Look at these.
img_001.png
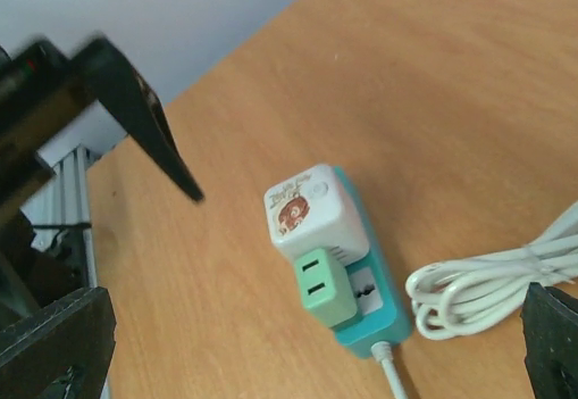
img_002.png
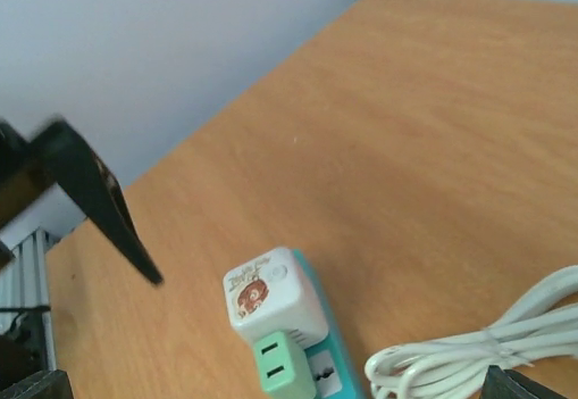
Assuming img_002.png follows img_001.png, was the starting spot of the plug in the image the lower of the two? no
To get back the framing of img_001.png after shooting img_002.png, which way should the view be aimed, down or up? down
